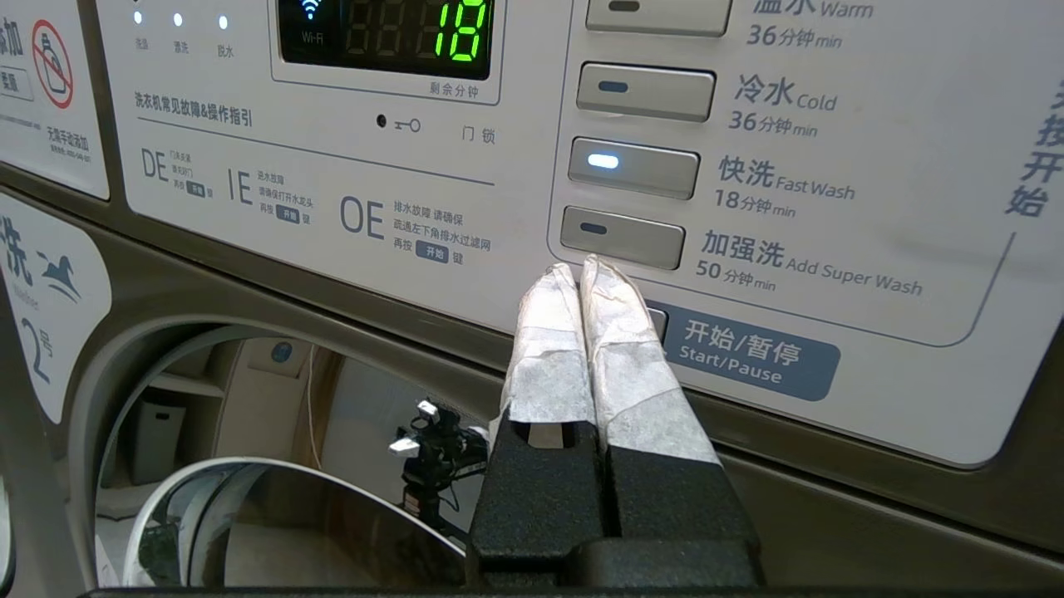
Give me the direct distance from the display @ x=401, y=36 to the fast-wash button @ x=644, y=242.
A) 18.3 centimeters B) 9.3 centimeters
B
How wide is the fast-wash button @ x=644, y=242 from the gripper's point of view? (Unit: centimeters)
1.1 centimeters
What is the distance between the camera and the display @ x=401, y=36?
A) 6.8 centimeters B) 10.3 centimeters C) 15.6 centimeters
C
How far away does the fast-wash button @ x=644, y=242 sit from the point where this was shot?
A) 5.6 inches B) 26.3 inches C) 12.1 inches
A
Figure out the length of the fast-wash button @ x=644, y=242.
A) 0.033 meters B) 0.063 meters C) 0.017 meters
A
